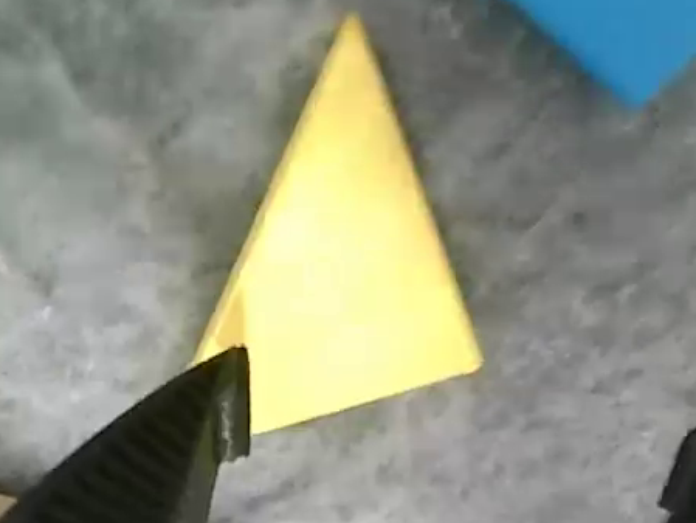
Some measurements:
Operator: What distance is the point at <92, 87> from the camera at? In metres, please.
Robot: 0.104
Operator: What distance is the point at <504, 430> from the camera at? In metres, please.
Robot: 0.165
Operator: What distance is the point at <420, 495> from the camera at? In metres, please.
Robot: 0.176
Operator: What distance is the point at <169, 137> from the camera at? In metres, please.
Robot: 0.110
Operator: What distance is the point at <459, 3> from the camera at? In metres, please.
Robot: 0.105
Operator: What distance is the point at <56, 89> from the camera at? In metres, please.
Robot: 0.103
